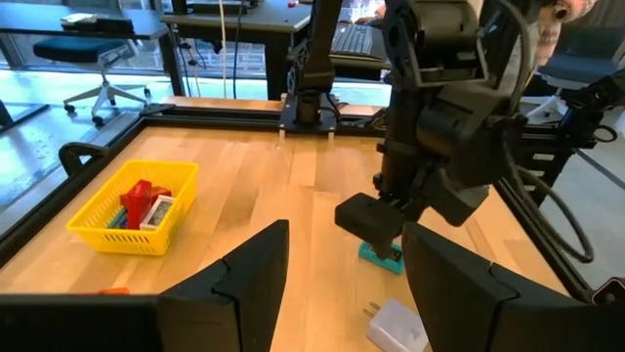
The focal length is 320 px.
end effector to the green charger at pixel (392, 267) axial ... 9.8 inches.
